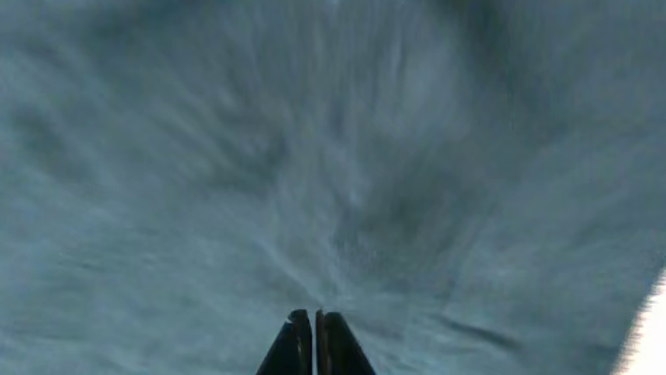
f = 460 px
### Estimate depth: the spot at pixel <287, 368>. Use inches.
Around 2.7 in.

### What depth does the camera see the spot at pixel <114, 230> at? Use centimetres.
Looks like 17.5 cm.

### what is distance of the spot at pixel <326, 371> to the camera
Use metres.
It's about 0.069 m away.

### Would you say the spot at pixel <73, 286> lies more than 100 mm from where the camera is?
yes

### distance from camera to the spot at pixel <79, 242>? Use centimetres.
Its depth is about 18.4 cm.

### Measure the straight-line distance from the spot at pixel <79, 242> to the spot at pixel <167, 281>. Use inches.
Estimated: 1.7 in.

